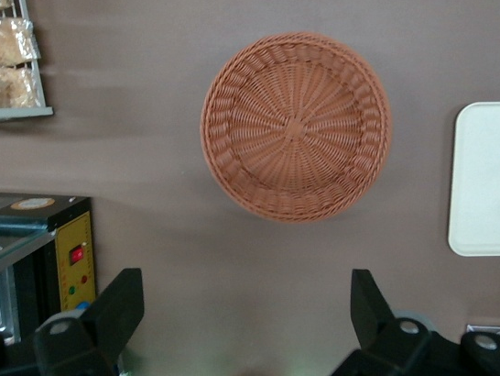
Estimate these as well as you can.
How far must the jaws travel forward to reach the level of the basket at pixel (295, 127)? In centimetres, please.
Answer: Around 43.9 centimetres
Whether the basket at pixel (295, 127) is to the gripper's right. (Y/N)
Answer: Y
